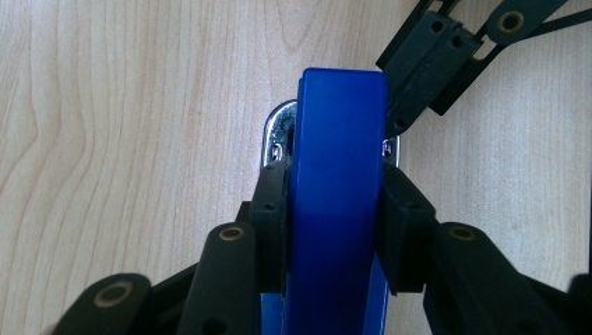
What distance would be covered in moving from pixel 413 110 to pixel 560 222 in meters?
0.094

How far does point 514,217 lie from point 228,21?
6.10 inches

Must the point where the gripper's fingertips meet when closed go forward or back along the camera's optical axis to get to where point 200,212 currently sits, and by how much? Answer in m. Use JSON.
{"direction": "forward", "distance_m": 0.022}

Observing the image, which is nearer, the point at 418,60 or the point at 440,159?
the point at 418,60

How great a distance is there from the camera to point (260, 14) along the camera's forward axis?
5.58 inches

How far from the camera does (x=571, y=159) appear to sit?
0.129 meters

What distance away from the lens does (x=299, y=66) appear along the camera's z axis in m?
0.139

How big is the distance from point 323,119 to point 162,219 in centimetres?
9.8

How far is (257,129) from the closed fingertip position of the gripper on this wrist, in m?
0.044

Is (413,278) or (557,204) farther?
(557,204)

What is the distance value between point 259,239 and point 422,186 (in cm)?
9.1

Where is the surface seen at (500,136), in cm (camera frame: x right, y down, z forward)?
(8.9, -1.4, 13.2)

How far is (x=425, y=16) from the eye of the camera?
0.259 ft

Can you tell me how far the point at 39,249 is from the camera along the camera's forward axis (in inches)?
5.42

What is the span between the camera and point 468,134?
0.434 feet

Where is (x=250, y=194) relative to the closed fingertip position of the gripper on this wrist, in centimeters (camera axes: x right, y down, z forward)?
(-3.0, 0.5, 2.1)

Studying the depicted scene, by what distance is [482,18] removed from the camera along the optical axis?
136 millimetres

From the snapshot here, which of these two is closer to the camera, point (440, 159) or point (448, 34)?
point (448, 34)

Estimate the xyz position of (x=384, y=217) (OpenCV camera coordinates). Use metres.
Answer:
(0.021, 0.012, 0.071)

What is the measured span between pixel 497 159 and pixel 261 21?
0.403 feet

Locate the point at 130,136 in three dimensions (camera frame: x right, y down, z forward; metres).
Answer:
(-0.077, -0.015, 0.140)

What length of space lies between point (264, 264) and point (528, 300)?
0.047m

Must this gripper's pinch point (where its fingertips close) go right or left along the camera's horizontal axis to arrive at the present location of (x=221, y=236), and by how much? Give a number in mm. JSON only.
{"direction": "left", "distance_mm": 26}

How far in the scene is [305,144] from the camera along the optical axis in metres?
0.073

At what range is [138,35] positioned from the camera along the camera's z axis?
14.4cm
